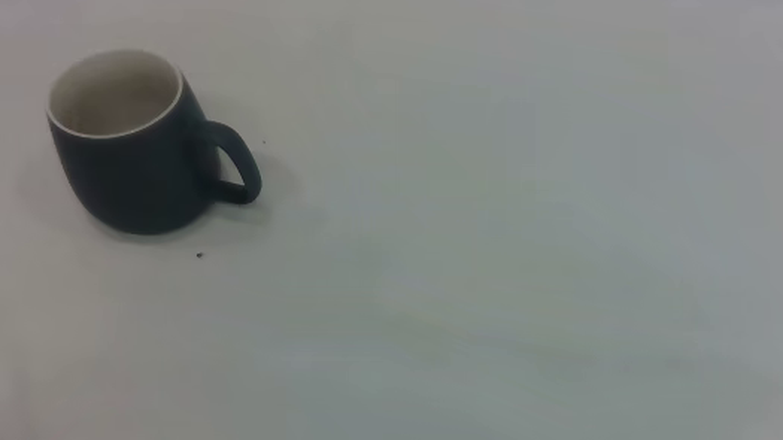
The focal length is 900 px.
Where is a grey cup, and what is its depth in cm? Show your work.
Location: (133, 154)
Edges: (63, 169), (205, 116)
Size in the image = sqrt((205 - 63)**2 + (169 - 116)**2) = 152 px
True size ~ 8.9 cm
Distance = focal length * true size / size in the image = 900 * 8.9 / 152 = 52.7 cm
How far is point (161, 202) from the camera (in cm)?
55.1
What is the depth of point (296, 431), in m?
0.510
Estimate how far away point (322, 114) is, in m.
0.636
